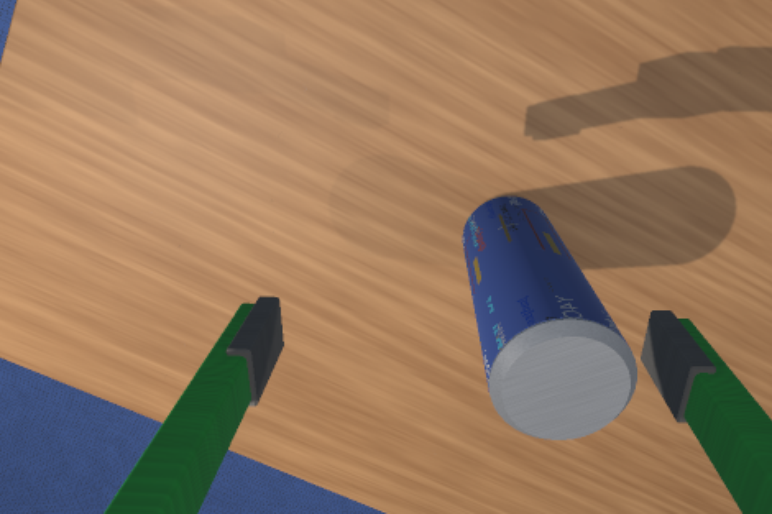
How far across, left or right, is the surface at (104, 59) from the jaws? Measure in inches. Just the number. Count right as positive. -7.3
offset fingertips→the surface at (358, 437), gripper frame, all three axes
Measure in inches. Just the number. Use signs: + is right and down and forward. -2.4, 8.1, 6.0
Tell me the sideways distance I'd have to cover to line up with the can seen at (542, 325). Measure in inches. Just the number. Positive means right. 1.2
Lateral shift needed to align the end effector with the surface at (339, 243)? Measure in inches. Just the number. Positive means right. -2.6
